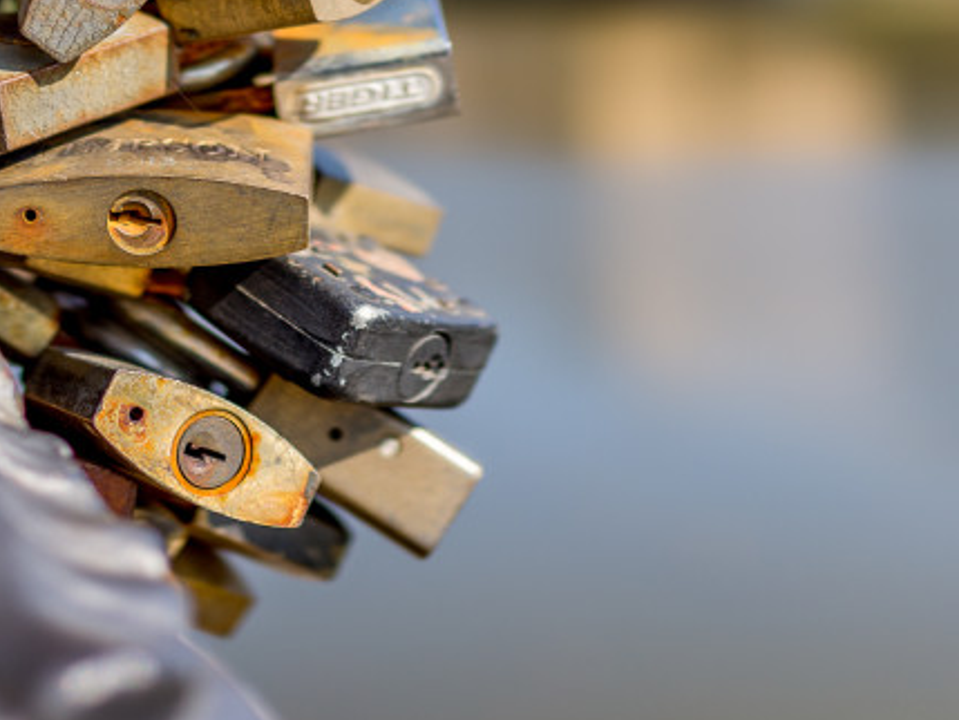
Depth of the black padlock at (x=349, y=323) from the viewer? Roughly is fine.
Around 15 inches.
